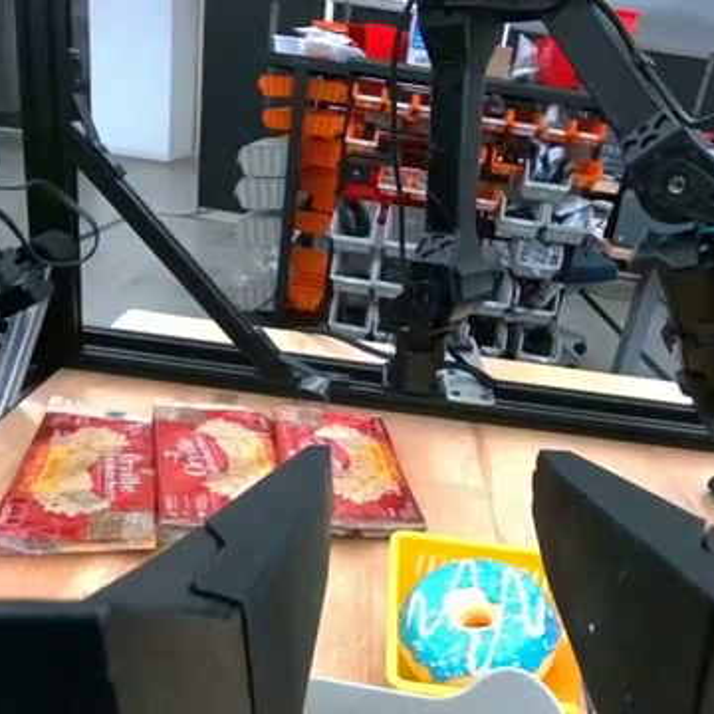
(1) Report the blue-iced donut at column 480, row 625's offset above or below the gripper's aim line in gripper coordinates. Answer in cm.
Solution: Down: 18.6 cm
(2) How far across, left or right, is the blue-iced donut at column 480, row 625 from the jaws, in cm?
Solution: Right: 4.7 cm
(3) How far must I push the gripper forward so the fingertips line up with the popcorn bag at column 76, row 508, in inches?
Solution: 10.5 in
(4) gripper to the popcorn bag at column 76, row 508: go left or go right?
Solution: Left
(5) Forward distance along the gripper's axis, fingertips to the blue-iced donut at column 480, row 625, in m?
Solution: 0.162 m
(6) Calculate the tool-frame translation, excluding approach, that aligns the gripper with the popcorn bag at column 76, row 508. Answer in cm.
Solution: Left: 20.5 cm, down: 18.6 cm
